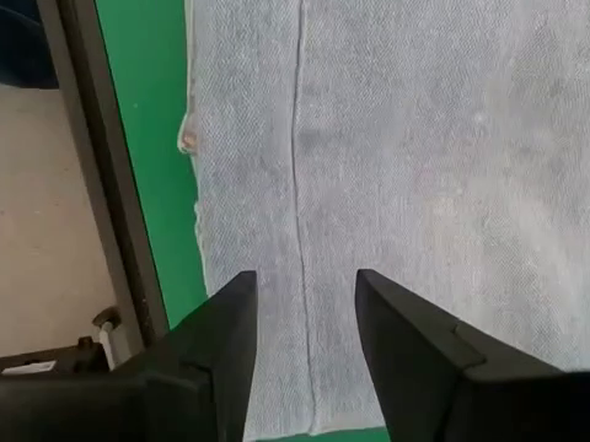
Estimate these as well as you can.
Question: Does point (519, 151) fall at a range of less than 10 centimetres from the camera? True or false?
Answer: False

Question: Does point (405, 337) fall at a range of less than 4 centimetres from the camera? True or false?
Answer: False

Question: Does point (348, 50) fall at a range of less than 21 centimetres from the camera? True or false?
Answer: True

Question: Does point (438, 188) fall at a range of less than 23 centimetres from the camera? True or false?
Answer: True

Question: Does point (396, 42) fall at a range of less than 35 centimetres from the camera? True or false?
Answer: True

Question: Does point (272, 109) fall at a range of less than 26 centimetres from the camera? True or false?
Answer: True

